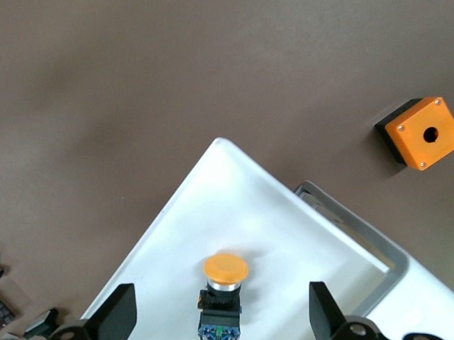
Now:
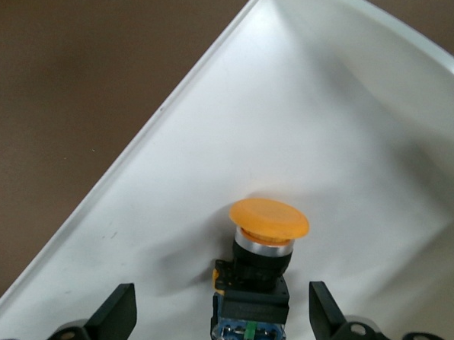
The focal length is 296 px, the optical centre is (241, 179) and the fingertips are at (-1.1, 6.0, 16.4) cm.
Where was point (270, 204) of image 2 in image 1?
[229, 257]
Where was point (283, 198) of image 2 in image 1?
[237, 252]
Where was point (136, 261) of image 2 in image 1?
[154, 292]
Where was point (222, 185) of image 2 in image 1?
[201, 246]
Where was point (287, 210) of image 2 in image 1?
[236, 262]
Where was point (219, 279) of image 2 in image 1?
[200, 302]
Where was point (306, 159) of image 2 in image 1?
[250, 229]
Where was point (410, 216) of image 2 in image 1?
[321, 258]
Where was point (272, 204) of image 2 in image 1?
[230, 257]
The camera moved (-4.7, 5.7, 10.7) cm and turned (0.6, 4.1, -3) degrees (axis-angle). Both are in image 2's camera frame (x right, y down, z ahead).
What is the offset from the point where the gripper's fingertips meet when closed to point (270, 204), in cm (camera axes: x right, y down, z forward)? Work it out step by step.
In image 1: (229, 257)
Lens distortion: small
With the camera's turn undone = (229, 257) rotated by (-0.6, -4.1, 3) degrees = (203, 260)
Disparity in x = 203 − 270 = -67 px
Pixels from centre = 203 − 241 = -38 px
Depth = (focal length × move right − pixels from centre × move ahead) ÷ disparity = (296 × (-4.7) − (-38) × 10.7) ÷ (-67) = (-1391.2 − (-406.6)) ÷ (-67) = -984.6 ÷ (-67) = 14.7 cm
Right of the camera = (x − centre x) × depth ÷ focal length = (270 − 241) × 14.7 ÷ 296 = 1.4 cm
Down from the camera = (y − centre y) × depth ÷ focal length = (204 − 179) × 14.7 ÷ 296 = 1.2 cm
From the fingertips = (right, down, depth) − fingertips = (1.4, 1.2, 14.7) − (-1.1, 6.0, 16.4) = (2.5, -4.8, -1.7) cm
Would the fingertips close on that exact spot? no
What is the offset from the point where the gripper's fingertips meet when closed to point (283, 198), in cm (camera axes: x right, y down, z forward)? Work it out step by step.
In image 1: (237, 252)
Lens distortion: small
With the camera's turn undone = (237, 252) rotated by (-0.6, -4.1, 3) degrees = (212, 255)
Disparity in x = 212 − 283 = -71 px
Pixels from centre = 212 − 241 = -29 px
Depth = (focal length × move right − pixels from centre × move ahead) ÷ disparity = (296 × (-4.7) − (-29) × 10.7) ÷ (-71) = (-1391.2 − (-310.3)) ÷ (-71) = -1080.9 ÷ (-71) = 15.2 cm
Right of the camera = (x − centre x) × depth ÷ focal length = (283 − 241) × 15.2 ÷ 296 = 2.2 cm
Down from the camera = (y − centre y) × depth ÷ focal length = (198 − 179) × 15.2 ÷ 296 = 1.0 cm
From the fingertips = (right, down, depth) − fingertips = (2.2, 1.0, 15.2) − (-1.1, 6.0, 16.4) = (3.3, -5.0, -1.2) cm
Would the fingertips close on that exact spot? no
